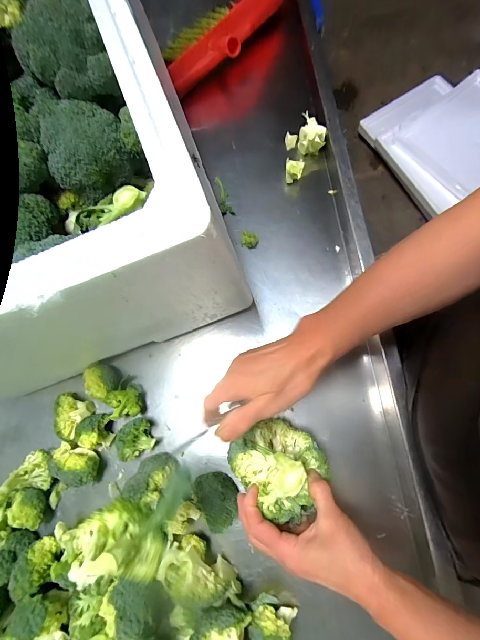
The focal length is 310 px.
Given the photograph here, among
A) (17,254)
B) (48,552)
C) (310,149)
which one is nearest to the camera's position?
(17,254)

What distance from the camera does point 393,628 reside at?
0.261 m

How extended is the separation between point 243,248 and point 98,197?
217 millimetres

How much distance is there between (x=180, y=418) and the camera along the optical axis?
0.449m

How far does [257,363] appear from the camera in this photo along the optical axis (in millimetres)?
292

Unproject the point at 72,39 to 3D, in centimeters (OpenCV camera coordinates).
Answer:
(-17.8, -29.8, 32.7)

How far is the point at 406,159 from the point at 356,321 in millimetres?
1303

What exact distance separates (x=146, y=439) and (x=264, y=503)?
7.38 inches

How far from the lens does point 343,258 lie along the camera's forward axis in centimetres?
48.6

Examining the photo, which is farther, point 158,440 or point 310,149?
point 310,149

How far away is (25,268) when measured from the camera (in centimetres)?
22.1

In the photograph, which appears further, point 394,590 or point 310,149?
point 310,149

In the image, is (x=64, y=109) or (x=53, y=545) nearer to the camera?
(x=64, y=109)

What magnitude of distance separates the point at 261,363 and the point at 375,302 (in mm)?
116

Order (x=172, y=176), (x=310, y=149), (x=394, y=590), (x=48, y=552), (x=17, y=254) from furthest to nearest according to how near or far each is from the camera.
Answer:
1. (x=310, y=149)
2. (x=48, y=552)
3. (x=17, y=254)
4. (x=394, y=590)
5. (x=172, y=176)

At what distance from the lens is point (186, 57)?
57.3 centimetres

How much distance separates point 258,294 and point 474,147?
131.5 centimetres

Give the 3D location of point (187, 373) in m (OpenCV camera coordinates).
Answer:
(-0.079, 0.082, 0.466)

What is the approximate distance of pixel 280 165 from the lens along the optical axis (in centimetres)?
54.5

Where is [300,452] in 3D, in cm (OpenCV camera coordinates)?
(7.2, 15.8, 36.8)

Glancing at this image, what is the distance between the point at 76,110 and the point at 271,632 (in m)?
0.623

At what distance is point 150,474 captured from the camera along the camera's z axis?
0.399m

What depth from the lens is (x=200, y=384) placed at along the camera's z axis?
46.6 centimetres
